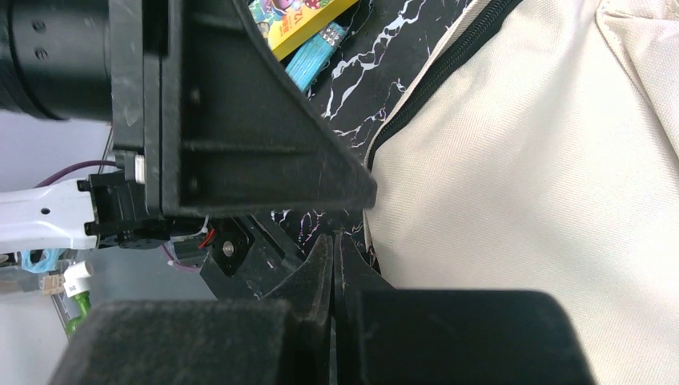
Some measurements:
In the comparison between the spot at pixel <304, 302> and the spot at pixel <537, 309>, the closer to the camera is the spot at pixel <537, 309>.
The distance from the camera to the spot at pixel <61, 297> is 78.8 cm.
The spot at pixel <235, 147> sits 12.5 cm from the camera.
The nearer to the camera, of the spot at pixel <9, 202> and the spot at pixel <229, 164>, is the spot at pixel <229, 164>.
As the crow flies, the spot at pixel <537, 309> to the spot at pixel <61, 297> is 102.6 cm.
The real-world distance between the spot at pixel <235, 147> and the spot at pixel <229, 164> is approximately 0.7 cm.
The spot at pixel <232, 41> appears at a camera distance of 11.5 cm.
